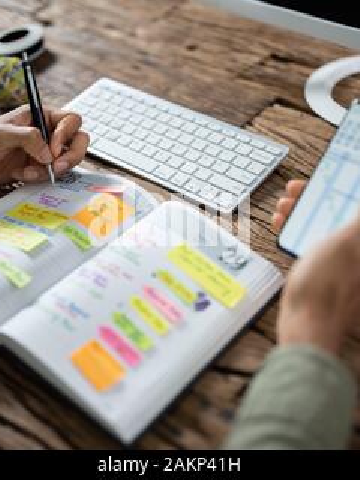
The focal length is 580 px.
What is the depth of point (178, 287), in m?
0.625
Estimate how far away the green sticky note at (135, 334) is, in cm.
58.7
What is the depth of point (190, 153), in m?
0.845
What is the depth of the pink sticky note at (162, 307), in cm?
61.0
